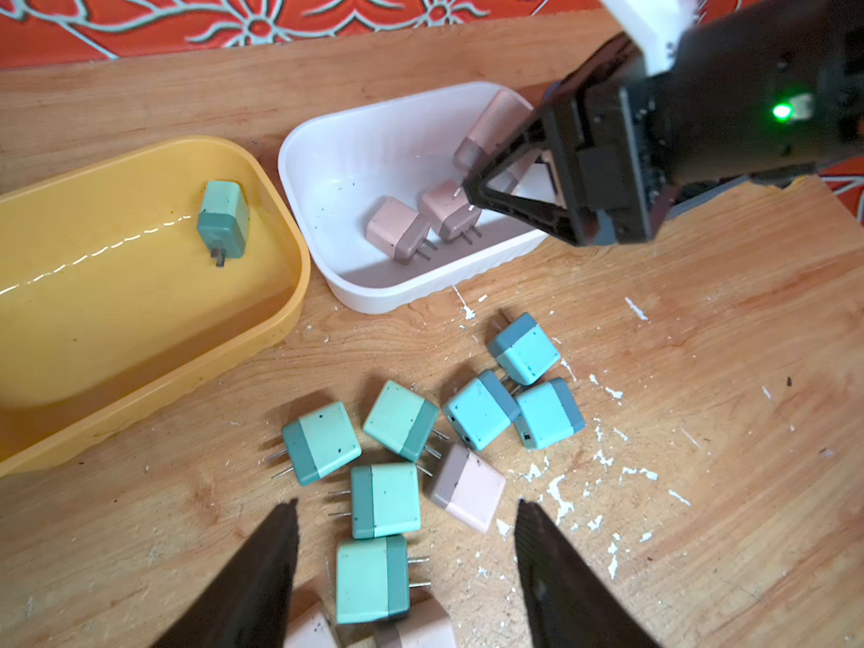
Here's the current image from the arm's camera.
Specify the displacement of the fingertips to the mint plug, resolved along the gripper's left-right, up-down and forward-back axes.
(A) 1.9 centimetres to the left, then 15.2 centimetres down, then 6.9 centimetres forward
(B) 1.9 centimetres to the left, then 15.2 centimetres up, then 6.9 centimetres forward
A

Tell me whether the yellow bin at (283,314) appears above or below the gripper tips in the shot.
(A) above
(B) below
A

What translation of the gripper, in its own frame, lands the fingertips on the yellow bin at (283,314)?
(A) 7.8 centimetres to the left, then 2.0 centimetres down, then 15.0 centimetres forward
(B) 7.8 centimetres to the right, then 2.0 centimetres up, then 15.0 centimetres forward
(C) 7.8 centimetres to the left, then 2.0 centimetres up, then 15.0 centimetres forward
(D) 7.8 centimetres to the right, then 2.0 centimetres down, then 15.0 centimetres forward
A

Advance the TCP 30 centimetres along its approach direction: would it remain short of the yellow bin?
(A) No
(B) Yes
A

